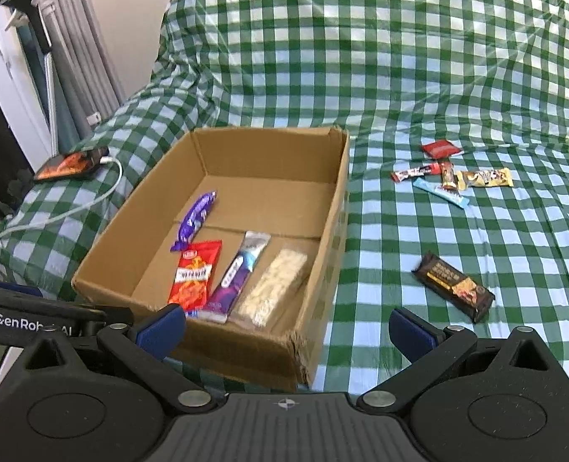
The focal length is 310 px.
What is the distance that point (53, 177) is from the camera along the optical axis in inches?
16.58

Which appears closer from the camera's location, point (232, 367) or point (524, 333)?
point (524, 333)

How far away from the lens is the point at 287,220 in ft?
1.559

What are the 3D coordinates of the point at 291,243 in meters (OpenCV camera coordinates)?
(0.010, 0.018, 0.441)

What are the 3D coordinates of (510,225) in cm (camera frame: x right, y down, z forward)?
(37.5, -0.9, 42.4)

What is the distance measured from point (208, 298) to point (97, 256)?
0.155 meters

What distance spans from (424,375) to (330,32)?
0.748 m

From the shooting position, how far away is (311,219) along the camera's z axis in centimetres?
46.9

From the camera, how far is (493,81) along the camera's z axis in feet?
1.851

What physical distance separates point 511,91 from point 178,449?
33.82 inches

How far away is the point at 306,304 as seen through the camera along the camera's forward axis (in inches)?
9.98

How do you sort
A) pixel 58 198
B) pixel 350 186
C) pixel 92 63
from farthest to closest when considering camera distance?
pixel 92 63 > pixel 350 186 > pixel 58 198

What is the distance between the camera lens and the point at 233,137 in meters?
0.515

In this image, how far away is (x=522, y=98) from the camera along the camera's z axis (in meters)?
0.558

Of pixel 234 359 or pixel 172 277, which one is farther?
pixel 172 277

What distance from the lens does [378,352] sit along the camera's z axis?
0.331 m

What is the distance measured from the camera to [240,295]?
15.14 inches

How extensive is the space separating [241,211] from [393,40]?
523 millimetres

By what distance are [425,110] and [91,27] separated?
1121 mm

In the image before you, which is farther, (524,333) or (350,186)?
(350,186)

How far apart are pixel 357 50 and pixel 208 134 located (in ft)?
1.324

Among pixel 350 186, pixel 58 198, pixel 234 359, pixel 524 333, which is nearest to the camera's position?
pixel 524 333

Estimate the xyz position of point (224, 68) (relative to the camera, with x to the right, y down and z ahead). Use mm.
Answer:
(-150, -409, 703)
